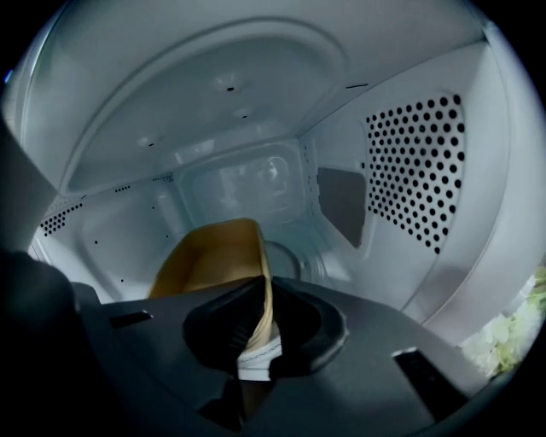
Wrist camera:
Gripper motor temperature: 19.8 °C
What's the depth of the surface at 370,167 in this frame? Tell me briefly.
7.3 cm, roughly.
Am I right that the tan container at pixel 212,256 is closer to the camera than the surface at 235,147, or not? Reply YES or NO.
YES
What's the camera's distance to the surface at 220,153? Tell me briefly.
Estimated at 21.8 cm.
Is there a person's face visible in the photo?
No, there isn't.
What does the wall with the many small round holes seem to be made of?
Painted metal, it seems.
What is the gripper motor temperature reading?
19.8 °C
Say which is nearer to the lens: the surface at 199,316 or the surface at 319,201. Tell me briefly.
The surface at 199,316, I think.
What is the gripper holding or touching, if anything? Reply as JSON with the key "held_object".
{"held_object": "tan container"}
